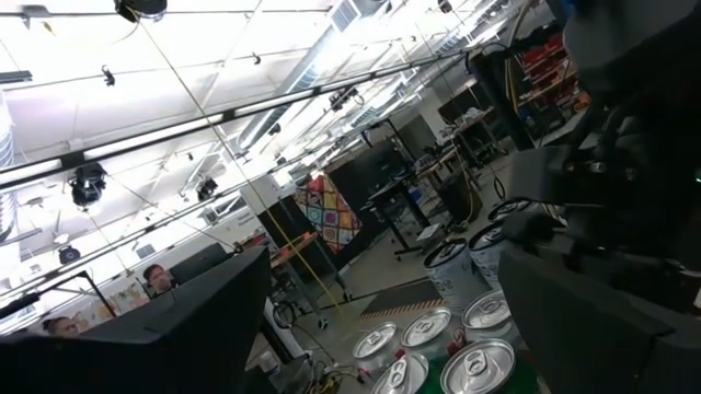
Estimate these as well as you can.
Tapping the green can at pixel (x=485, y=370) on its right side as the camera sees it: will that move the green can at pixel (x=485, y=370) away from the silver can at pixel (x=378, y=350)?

no

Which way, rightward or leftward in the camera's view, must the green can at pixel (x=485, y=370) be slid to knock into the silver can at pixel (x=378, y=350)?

leftward

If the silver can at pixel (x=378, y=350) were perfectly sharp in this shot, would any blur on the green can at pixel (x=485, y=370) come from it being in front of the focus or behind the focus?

in front of the focus

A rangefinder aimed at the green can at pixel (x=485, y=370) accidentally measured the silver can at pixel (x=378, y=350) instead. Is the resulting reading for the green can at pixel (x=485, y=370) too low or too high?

too high

